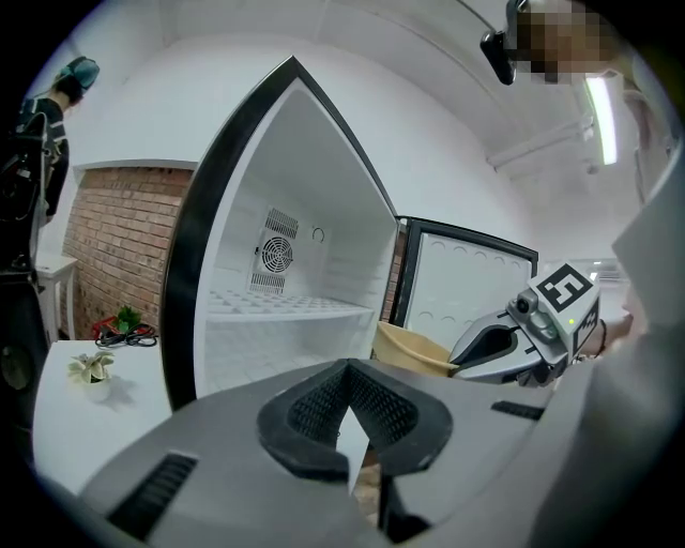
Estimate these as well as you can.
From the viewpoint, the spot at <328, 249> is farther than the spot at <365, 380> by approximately 0.414 metres.
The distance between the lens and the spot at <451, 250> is 0.366 metres.
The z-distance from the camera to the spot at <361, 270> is 0.437 metres.
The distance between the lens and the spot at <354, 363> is 0.104 metres.
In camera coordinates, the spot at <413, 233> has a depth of 0.381 metres.
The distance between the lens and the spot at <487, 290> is 0.332 metres.
